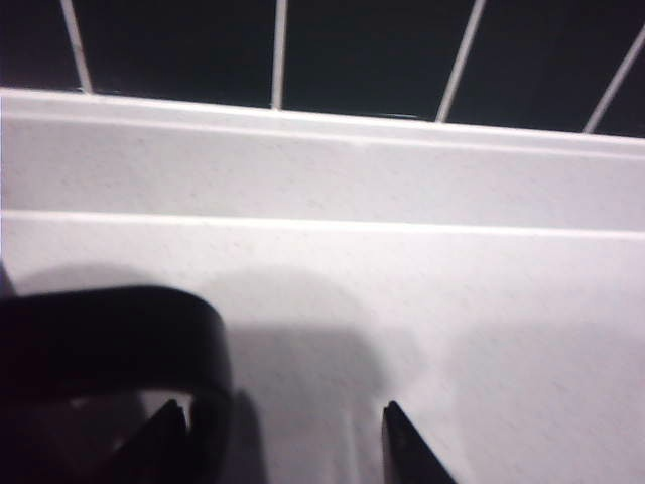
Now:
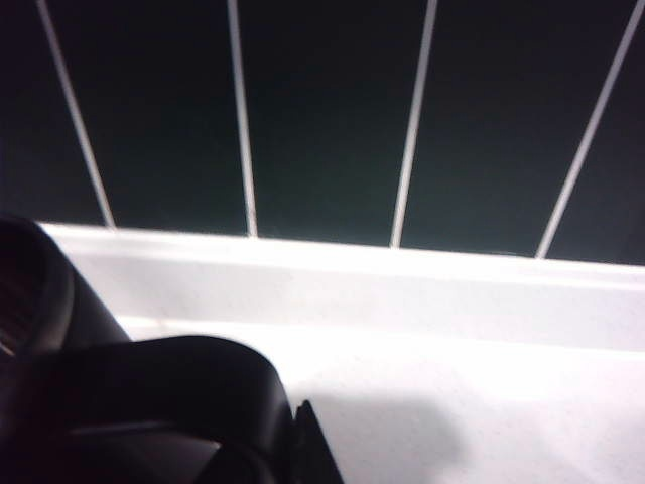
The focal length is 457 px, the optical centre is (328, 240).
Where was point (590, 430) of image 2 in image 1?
[490, 302]
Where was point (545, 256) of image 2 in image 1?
[446, 120]
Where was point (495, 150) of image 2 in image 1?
out of view
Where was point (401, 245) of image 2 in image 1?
[285, 107]
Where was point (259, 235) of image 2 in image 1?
[96, 90]
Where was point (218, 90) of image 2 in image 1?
out of view
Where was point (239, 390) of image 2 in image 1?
on the gripper
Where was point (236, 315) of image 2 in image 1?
[81, 204]
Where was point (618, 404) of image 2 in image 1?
[517, 277]
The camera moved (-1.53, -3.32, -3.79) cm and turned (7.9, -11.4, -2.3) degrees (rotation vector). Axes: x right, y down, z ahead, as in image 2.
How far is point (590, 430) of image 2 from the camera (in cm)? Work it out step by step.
In image 1: (490, 302)
Lens distortion: small
With the camera's turn undone = (490, 302) rotated by (-7.9, 11.4, 2.3) degrees = (605, 387)
Disparity in y = 387 - 430 = -43 px
Pixels from centre = 387 - 240 = 147 px
Depth = (focal length · move down - pixels from centre · move ahead) / disparity = (457 · (-3.32) - 147 · (-3.79)) / (-43) = (-1517.24 - (-557.13)) / (-43) = -960.11 / (-43) = 22.3 cm
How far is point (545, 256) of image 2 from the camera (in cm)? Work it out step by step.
In image 1: (446, 120)
Lens distortion: small
With the camera's turn undone = (446, 120) rotated by (-7.9, 11.4, 2.3) degrees = (549, 186)
Disparity in y = 186 - 256 = -70 px
Pixels from centre = 186 - 240 = -54 px
Depth = (focal length · move down - pixels from centre · move ahead) / disparity = (457 · (-3.32) - (-54) · (-3.79)) / (-70) = (-1517.24 - 204.66) / (-70) = -1721.9 / (-70) = 24.6 cm
